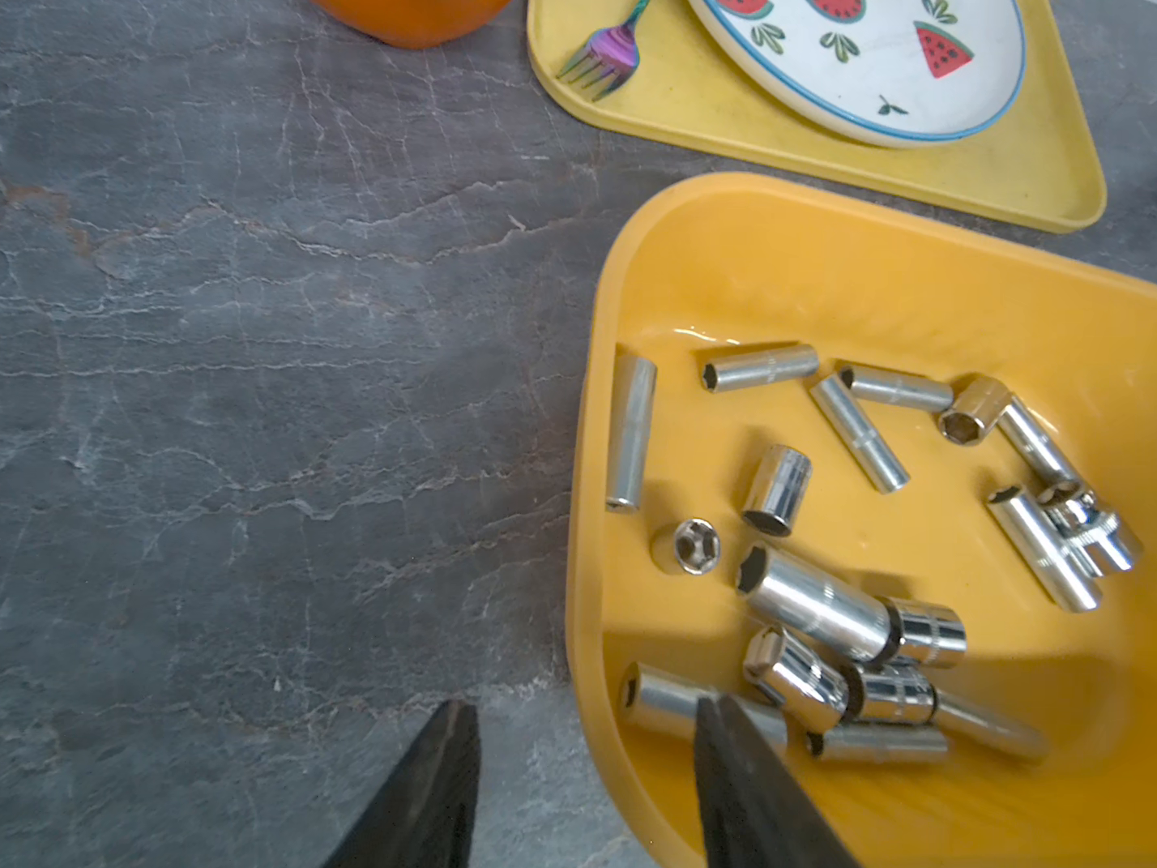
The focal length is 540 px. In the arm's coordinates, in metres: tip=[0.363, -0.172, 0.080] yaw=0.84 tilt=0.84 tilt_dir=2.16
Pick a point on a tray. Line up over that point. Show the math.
Tray: pixel (1025, 175)
Spot straight below the gripper: (572, 712)
Error right in the picture ≈ 0.258 m
Error up in the picture ≈ 0.222 m
Picture right, in the arm's axes = (cos(yaw), sin(yaw)) = (cos(0.84), sin(0.84)) = (0.667, 0.745)
Picture up, in the arm's axes = (-sin(yaw), cos(yaw)) = (-0.745, 0.667)
Move = error right × picture right + error up × picture up = 0.258 × (0.667, 0.745) + 0.222 × (-0.745, 0.667) = (0.007, 0.340) m
Target = tip + move = (0.363, -0.172) + (0.007, 0.340) = (0.370, 0.168) m
Distance to move = √(0.007² + 0.340²) = 0.340 m
Already lined up (within 0.02 m)? 0.340 ≥ 0.02, so no
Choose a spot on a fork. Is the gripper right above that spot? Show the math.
Fork: pixel (609, 53)
Spot straight below the gripper: (572, 712)
Error right in the picture ≈ 0.027 m
Error up in the picture ≈ 0.227 m
Picture right, in the arm's axes = (cos(yaw), sin(yaw)) = (cos(0.84), sin(0.84)) = (0.667, 0.745)
Picture up, in the arm's axes = (-sin(yaw), cos(yaw)) = (-0.745, 0.667)
Move = error right × picture right + error up × picture up = 0.027 × (0.667, 0.745) + 0.227 × (-0.745, 0.667) = (-0.151, 0.172) m
Target = tip + move = (0.363, -0.172) + (-0.151, 0.172) = (0.212, 0.000) m
Distance to move = √((-0.151)² + 0.172²) = 0.229 m
Lined up (within 0.02 m)? 0.229 ≥ 0.02, so no
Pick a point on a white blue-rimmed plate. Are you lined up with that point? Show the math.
White blue-rimmed plate: pixel (868, 19)
Spot straight below the gripper: (572, 712)
Error right in the picture ≈ 0.167 m
Error up in the picture ≈ 0.288 m
Picture right, in the arm's axes = (cos(yaw), sin(yaw)) = (cos(0.84), sin(0.84)) = (0.667, 0.745)
Picture up, in the arm's axes = (-sin(yaw), cos(yaw)) = (-0.745, 0.667)
Move = error right × picture right + error up × picture up = 0.167 × (0.667, 0.745) + 0.288 × (-0.745, 0.667) = (-0.103, 0.317) m
Target = tip + move = (0.363, -0.172) + (-0.103, 0.317) = (0.260, 0.145) m
Distance to move = √((-0.103)² + 0.317²) = 0.333 m
Lined up (within 0.02 m)? 0.333 ≥ 0.02, so no
